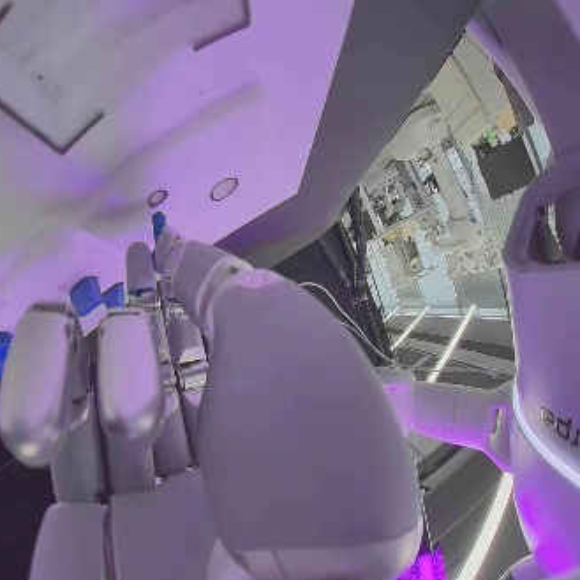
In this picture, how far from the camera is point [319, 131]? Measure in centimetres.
18.3 centimetres

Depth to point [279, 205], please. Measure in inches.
11.0 inches

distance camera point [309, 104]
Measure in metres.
0.144 metres

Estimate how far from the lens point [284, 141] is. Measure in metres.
0.165 metres

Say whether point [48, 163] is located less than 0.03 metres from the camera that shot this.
nope

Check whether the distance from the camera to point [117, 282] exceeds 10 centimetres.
yep

